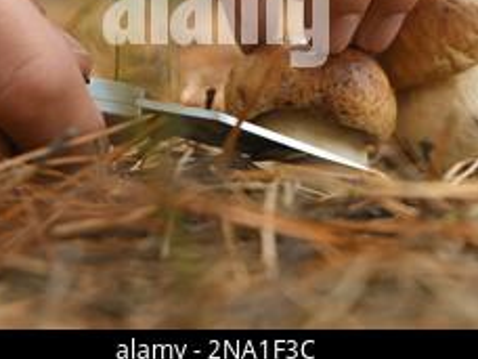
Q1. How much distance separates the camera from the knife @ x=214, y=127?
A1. 38.1 cm

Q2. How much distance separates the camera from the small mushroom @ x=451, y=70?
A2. 41.9 cm

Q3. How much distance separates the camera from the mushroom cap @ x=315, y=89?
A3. 40.0 cm

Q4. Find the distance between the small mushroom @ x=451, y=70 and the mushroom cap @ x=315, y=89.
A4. 4.3 cm

